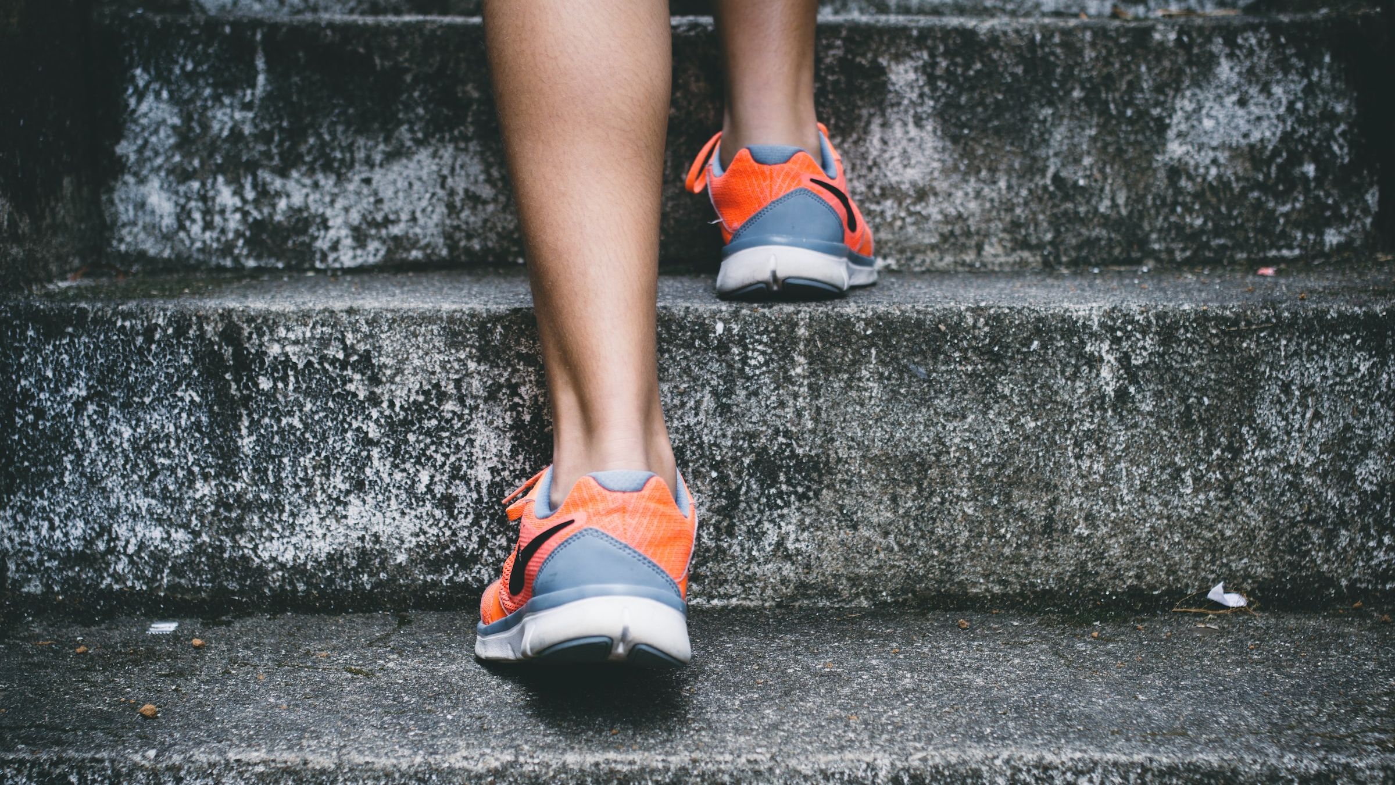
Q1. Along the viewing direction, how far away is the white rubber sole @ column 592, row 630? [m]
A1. 0.464 m

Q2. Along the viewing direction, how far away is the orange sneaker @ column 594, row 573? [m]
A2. 0.474 m

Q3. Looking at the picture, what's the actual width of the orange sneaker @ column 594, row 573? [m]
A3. 0.110 m

